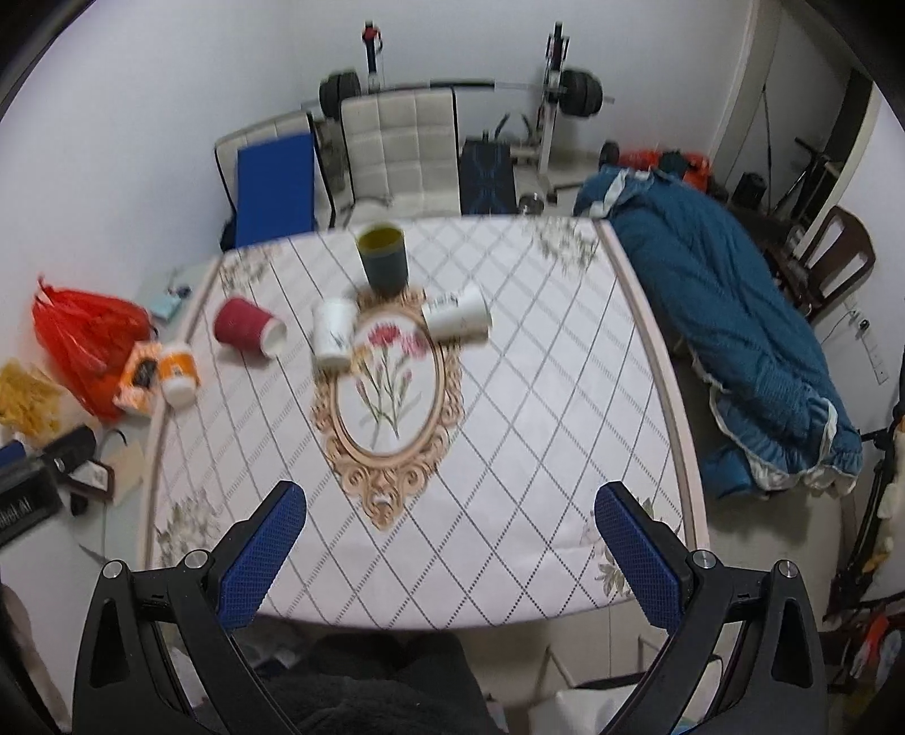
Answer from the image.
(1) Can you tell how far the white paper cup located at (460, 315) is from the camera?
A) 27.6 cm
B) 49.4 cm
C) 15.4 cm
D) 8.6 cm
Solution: B
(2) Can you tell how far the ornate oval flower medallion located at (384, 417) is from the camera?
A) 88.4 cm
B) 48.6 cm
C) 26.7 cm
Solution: B
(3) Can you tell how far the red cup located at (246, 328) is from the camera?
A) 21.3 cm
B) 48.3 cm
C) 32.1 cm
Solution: B
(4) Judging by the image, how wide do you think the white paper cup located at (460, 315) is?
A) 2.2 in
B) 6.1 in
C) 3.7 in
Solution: C
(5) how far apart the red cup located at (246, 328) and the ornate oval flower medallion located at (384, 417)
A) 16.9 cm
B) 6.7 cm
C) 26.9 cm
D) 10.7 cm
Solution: C
